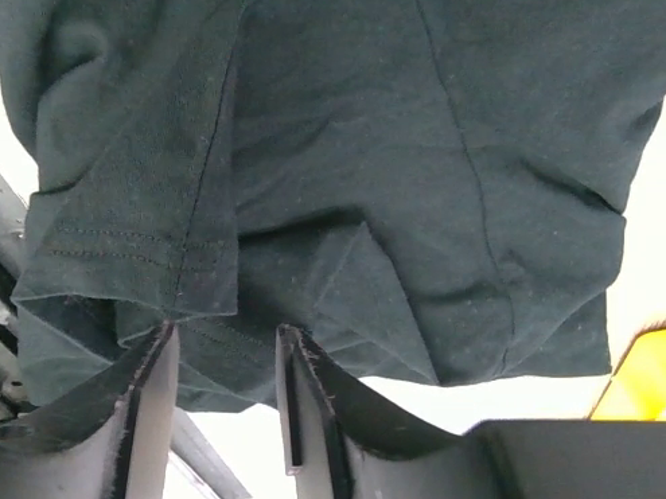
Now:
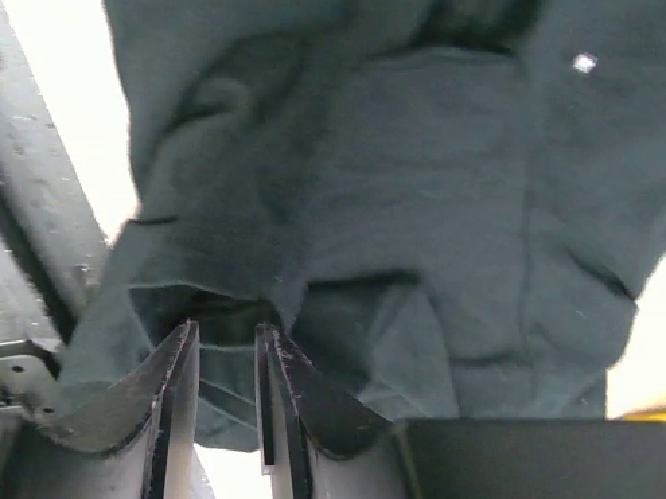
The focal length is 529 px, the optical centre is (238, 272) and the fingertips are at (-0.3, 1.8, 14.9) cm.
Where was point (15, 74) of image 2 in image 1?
out of view
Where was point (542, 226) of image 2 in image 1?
[482, 141]
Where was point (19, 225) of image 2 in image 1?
out of view
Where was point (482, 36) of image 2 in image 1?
out of view
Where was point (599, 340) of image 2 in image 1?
[585, 259]
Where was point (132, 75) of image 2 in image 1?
out of view
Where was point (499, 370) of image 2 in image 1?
[471, 304]
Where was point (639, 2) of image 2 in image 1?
out of view
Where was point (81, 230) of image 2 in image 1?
[4, 193]
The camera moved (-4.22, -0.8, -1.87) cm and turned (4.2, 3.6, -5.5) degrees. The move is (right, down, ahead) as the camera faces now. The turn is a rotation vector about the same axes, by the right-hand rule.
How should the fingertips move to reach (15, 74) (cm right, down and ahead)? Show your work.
Same point in image 1: out of view, so can't triangulate
Depth ~ 18.8 cm
Right of the camera = (x - centre x) * depth / focal length = (15 - 238) * 18.8 / 529 = -7.9 cm
Down from the camera = (y - centre y) * depth / focal length = (74 - 272) * 18.8 / 529 = -7.0 cm
From the fingertips = (right, down, depth) - fingertips = (-7.9, -7.0, 18.8) - (-0.3, 1.8, 14.9) = (-7.6, -8.8, 3.9) cm
If I closed now, would that point be between the fingertips? no
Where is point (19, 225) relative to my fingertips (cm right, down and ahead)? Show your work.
Same point in image 1: out of view, so can't triangulate
Depth ~ 23.8 cm
Right of the camera = (x - centre x) * depth / focal length = (19 - 238) * 23.8 / 529 = -9.9 cm
Down from the camera = (y - centre y) * depth / focal length = (225 - 272) * 23.8 / 529 = -2.1 cm
From the fingertips = (right, down, depth) - fingertips = (-9.9, -2.1, 23.8) - (-0.3, 1.8, 14.9) = (-9.6, -3.9, 8.9) cm
If I closed now, would that point be between the fingertips? no
